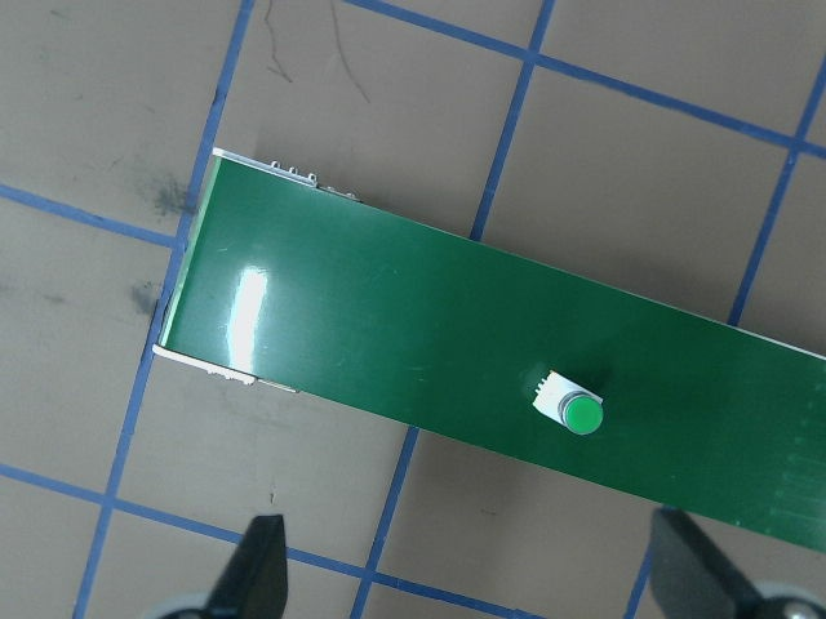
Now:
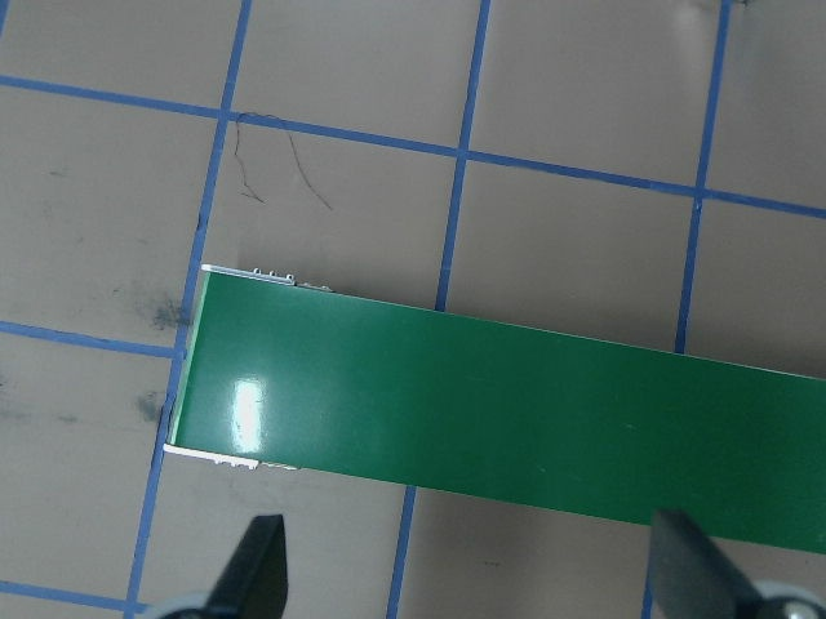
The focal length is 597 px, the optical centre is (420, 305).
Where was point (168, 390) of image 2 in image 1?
[165, 282]
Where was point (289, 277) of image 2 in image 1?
[311, 178]
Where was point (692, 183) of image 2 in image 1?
[791, 133]
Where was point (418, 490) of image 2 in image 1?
[422, 428]
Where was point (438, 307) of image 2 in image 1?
[473, 235]
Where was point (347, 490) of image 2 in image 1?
[347, 417]
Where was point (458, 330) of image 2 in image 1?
[495, 267]
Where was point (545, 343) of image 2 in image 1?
[590, 296]
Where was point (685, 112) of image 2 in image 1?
[803, 45]
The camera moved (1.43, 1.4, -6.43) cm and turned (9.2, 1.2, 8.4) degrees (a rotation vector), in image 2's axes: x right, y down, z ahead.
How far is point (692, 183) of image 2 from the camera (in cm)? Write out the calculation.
Same point in image 1: (791, 133)
Lens distortion: small
Corrected for the turn = (791, 133) rotated by (-9.2, -1.2, -8.4) degrees = (739, 186)
Disparity in x = 739 - 692 = 47 px
Pixels from centre = 739 - 420 = 319 px
Depth = (focal length * move right - pixels from centre * move ahead) / disparity = (597 * 1.43 - 319 * (-6.43)) / 47 = (853.71 - (-2051.17)) / 47 = 2904.88 / 47 = 61.8 cm
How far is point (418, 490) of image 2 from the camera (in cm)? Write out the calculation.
Same point in image 1: (422, 428)
Lens distortion: small
Corrected for the turn = (422, 428) rotated by (-9.2, -1.2, -8.4) degrees = (435, 531)
Disparity in y = 531 - 490 = 41 px
Pixels from centre = 531 - 305 = 226 px
Depth = (focal length * move down - pixels from centre * move ahead) / disparity = (597 * 1.4 - 226 * (-6.43)) / 41 = (835.8 - (-1453.18)) / 41 = 2288.98 / 41 = 55.8 cm
